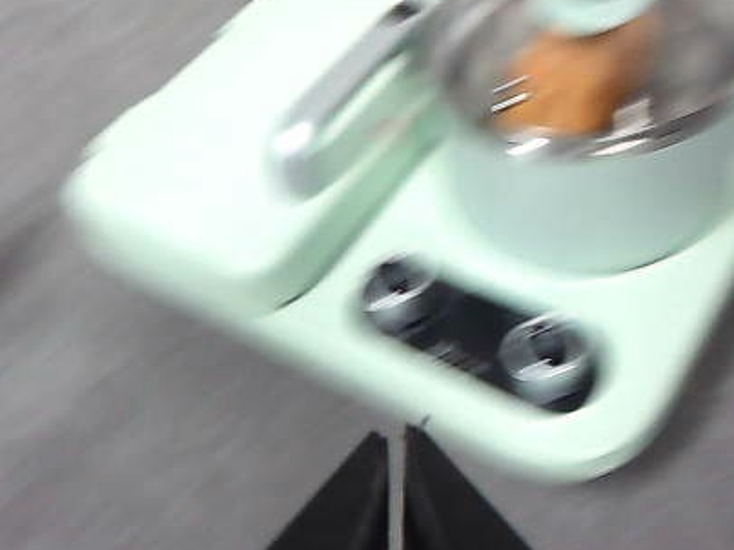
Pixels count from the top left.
Q: Can you tell how far pixel <478, 549> is from the camera?
a. 8.6 cm b. 0.9 cm c. 1.9 cm d. 4.0 cm
A: a. 8.6 cm
Q: Can you tell how far pixel <468, 374> is from the camera?
a. 149.2 cm b. 75.4 cm c. 295.4 cm d. 38.1 cm
A: d. 38.1 cm
Q: Can you tell how far pixel <292, 275> is from the camera?
a. 42.2 cm b. 85.3 cm
A: a. 42.2 cm
Q: Can you tell how far pixel <388, 30> is from the camera?
a. 88.9 cm b. 63.0 cm c. 31.7 cm d. 44.7 cm
A: d. 44.7 cm
Q: Can you tell how far pixel <214, 337> is from the camera?
a. 72.1 cm b. 104.0 cm c. 150.0 cm d. 50.0 cm
A: d. 50.0 cm
Q: Can you tell how far pixel <206, 226> is from the camera?
a. 20.6 cm b. 43.5 cm
A: b. 43.5 cm
Q: What is the distance between pixel <214, 337> and pixel <461, 547>, measured point to point?
a. 21.3 cm b. 85.0 cm c. 42.6 cm
A: c. 42.6 cm
Q: Pixel <461, 547> — depth?
a. 4.0 cm b. 8.7 cm
A: b. 8.7 cm
